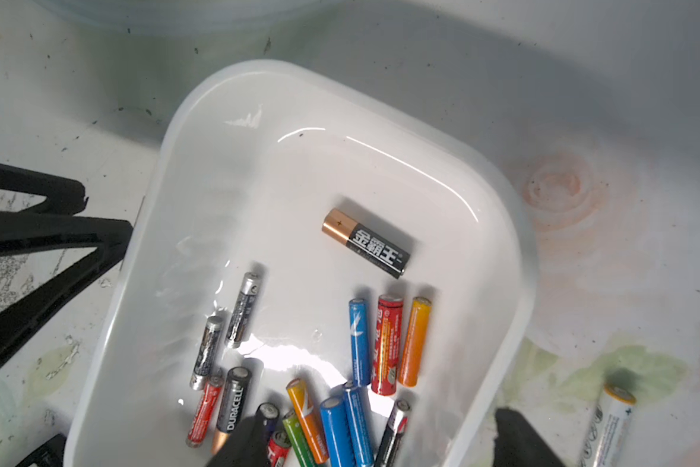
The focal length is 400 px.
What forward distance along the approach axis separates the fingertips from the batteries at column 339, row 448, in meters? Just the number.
0.079

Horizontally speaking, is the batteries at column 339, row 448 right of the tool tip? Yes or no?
No

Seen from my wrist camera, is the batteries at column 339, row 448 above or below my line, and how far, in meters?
0.128 down

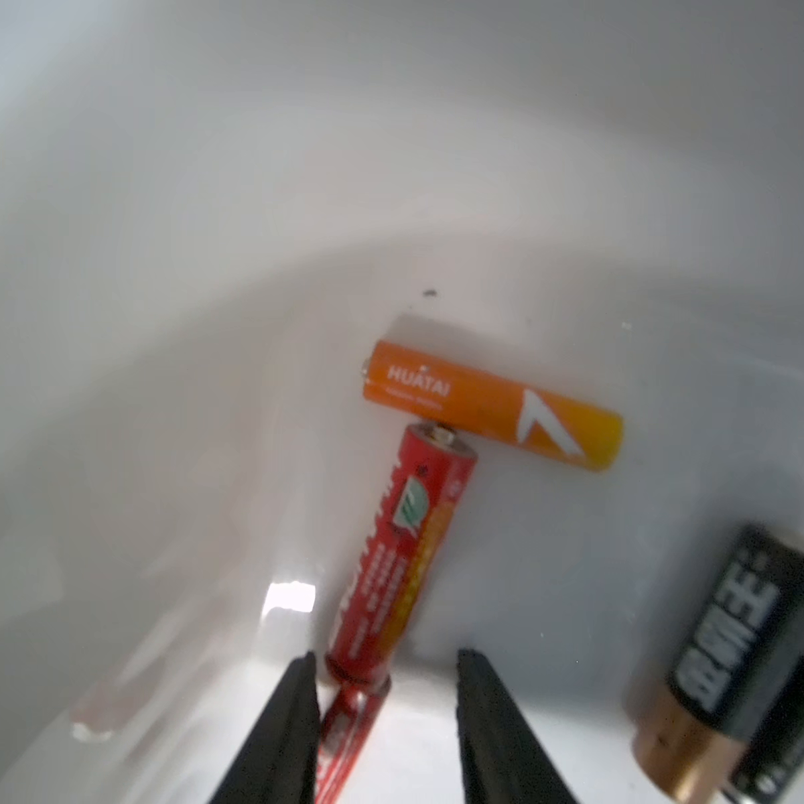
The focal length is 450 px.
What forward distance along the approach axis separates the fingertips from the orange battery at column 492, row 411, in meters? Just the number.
0.011

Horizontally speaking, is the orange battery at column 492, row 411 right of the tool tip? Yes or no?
Yes

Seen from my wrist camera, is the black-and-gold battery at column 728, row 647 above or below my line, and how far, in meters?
0.015 up

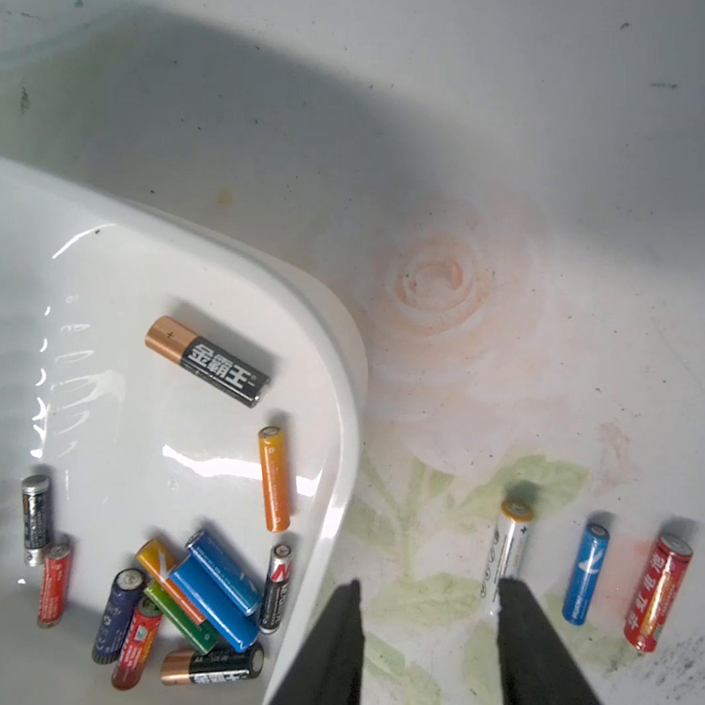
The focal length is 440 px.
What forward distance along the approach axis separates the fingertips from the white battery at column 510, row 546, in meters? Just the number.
0.070

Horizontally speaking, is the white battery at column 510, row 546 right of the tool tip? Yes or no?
Yes

